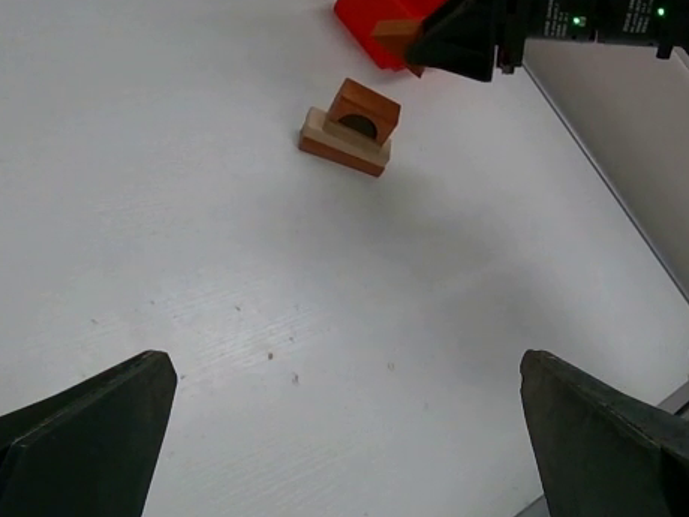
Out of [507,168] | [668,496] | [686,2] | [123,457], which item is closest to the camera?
[668,496]

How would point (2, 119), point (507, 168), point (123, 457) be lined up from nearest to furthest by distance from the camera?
point (123, 457) → point (2, 119) → point (507, 168)

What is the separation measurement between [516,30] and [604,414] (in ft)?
1.387

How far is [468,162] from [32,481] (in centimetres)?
65.1

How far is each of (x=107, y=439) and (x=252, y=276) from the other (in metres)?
0.378

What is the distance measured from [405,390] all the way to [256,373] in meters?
0.131

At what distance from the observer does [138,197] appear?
0.484 m

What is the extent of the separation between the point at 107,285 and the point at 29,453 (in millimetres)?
369

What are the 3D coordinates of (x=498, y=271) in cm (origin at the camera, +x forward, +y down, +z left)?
(62.0, 1.5, -16.4)

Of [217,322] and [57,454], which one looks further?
[217,322]

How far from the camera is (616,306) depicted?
679 mm

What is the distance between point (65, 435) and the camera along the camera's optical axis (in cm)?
9.9

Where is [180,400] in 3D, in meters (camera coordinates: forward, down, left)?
(0.412, 0.101, 0.116)

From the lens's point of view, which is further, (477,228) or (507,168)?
(507,168)

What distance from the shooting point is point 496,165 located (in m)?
0.713

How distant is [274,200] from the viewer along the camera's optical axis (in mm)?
542

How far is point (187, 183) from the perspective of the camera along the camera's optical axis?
51.0 centimetres

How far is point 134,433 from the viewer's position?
0.126 meters

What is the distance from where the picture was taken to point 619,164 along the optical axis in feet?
2.795

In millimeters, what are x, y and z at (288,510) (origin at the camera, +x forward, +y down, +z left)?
(404, 178, 40)

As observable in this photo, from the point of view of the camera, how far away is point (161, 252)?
46.6cm

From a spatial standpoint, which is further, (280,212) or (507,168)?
(507,168)

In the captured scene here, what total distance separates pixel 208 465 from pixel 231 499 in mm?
28
